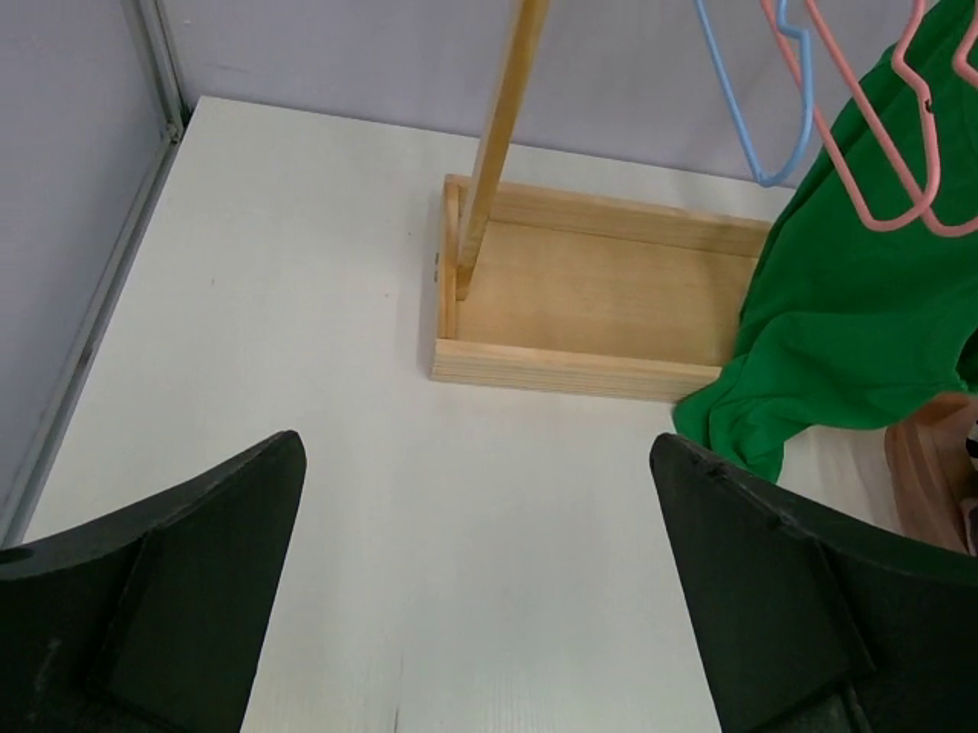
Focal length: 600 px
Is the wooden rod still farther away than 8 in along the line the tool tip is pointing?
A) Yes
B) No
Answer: A
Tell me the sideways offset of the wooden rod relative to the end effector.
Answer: Right by 0.7 in
